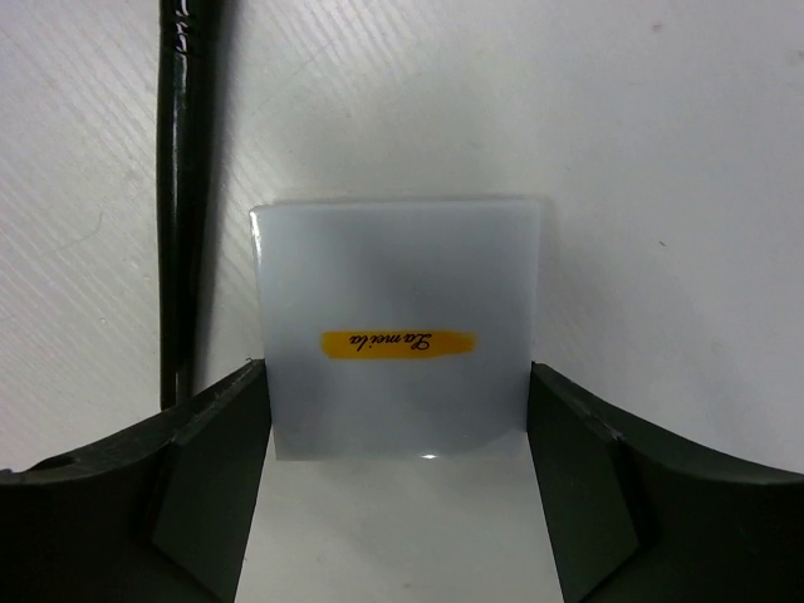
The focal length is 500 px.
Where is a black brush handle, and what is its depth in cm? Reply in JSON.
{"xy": [189, 189], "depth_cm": 12.9}
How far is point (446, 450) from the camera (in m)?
0.144
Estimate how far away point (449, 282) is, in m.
0.131
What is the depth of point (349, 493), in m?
0.176
